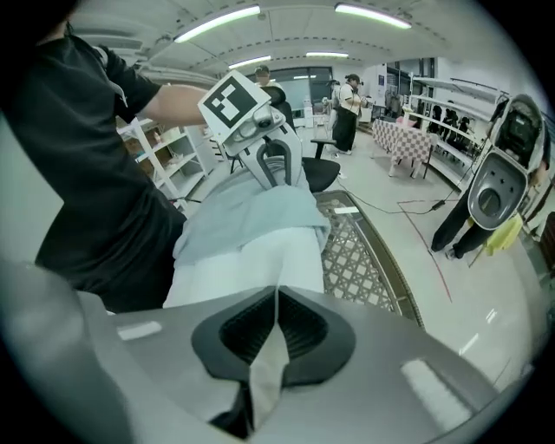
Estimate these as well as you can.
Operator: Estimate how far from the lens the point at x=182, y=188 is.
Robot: 80.0 in.
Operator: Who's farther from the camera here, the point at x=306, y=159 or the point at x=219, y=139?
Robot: The point at x=306, y=159.
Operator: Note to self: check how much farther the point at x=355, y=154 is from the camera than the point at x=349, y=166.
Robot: 12.0 in.
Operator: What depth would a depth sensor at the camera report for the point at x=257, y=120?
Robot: 5.7 in.
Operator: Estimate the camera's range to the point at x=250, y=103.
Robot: 5.1 in.
